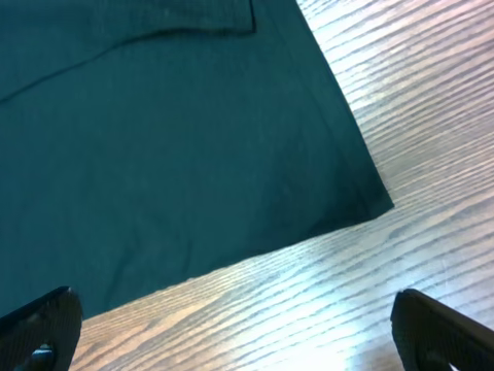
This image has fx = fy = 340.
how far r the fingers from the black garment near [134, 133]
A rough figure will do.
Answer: Something like 0.23 metres.
